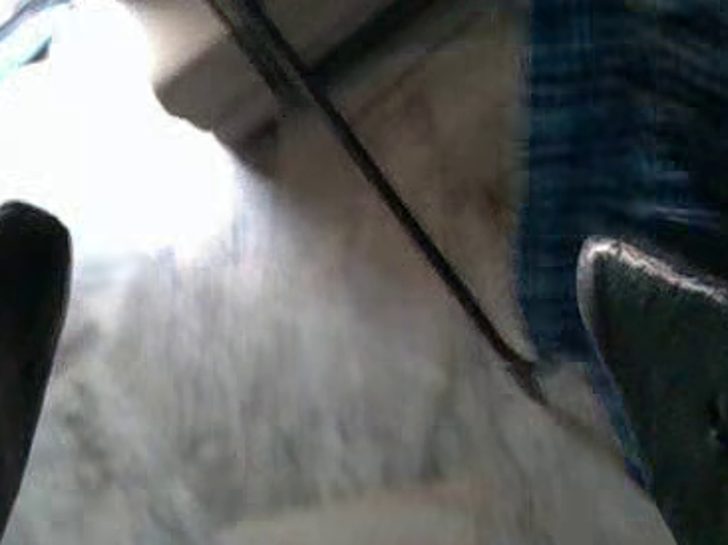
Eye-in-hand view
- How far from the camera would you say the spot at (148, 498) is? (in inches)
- The camera is 41.3 in from the spot at (148, 498).
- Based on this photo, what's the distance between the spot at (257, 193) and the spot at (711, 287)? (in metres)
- About 1.283 m.
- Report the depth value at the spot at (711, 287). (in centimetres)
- About 7.5 cm from the camera.
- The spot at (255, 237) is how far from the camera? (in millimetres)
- I'd say 1267 mm.
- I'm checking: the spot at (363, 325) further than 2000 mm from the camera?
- No
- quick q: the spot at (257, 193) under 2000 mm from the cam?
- Yes
